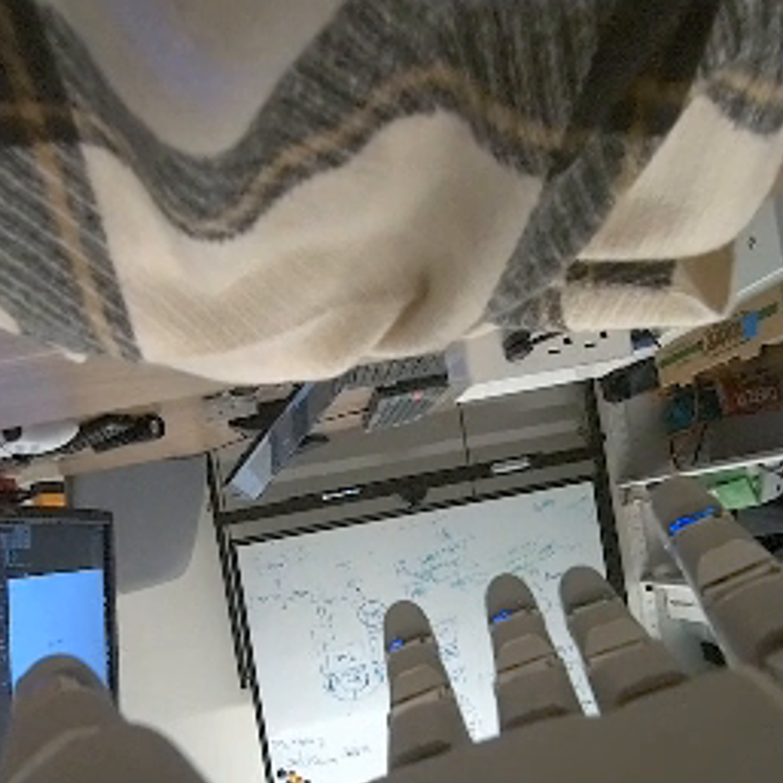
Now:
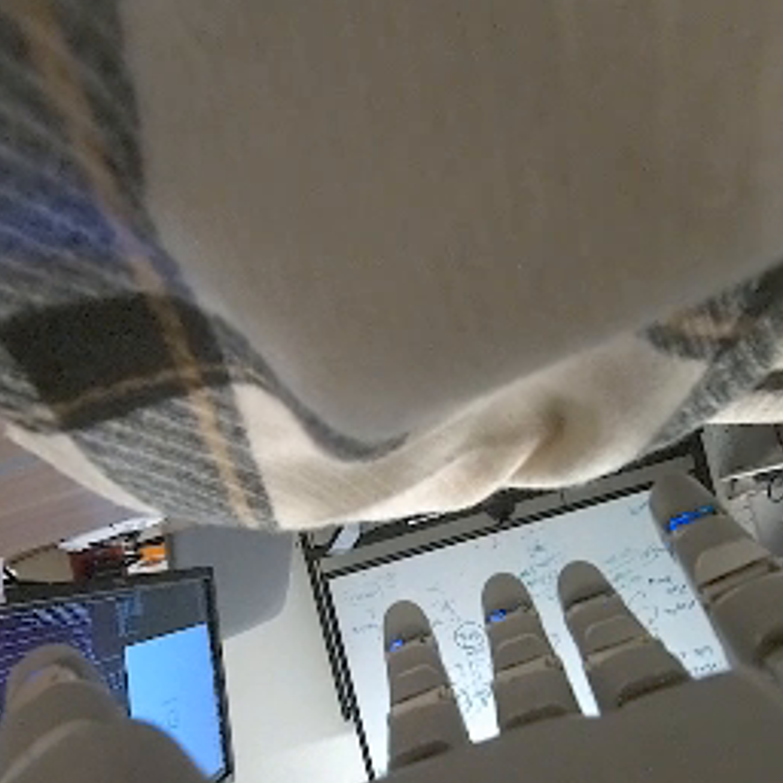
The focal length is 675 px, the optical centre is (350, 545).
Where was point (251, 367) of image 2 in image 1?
[97, 115]
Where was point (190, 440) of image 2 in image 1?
[37, 211]
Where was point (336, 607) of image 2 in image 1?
[242, 573]
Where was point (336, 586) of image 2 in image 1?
[244, 552]
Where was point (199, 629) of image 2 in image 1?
[92, 573]
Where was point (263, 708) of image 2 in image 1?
[162, 672]
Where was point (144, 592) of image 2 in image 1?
[34, 525]
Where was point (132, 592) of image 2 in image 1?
[20, 523]
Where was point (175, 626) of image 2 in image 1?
[66, 566]
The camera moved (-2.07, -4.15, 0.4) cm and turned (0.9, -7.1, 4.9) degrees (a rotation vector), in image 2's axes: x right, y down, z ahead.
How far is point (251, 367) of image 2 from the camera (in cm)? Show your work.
Match in image 1: (97, 115)
Lens distortion: small, but non-square pixels can throw off triangulation
Depth ≈ 14.2 cm
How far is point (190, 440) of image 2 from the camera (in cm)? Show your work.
Match in image 1: (37, 211)
Lens distortion: small, but non-square pixels can throw off triangulation
Depth ≈ 17.0 cm
